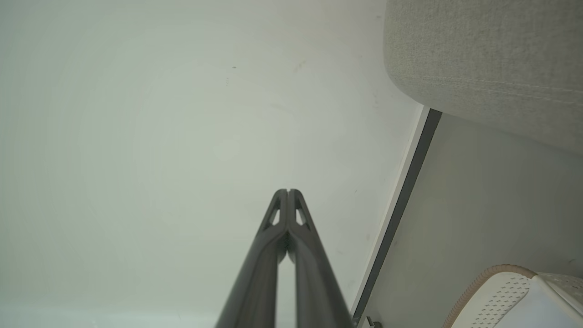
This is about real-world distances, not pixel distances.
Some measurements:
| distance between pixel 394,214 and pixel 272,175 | 448 millimeters |
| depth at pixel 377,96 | 605 millimeters |
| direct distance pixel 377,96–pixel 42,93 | 892 millimeters |
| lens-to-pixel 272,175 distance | 691 millimeters |
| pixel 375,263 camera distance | 871 millimeters |
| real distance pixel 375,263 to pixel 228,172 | 659 millimeters |
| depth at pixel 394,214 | 774 millimeters |
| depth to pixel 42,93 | 546 millimeters |
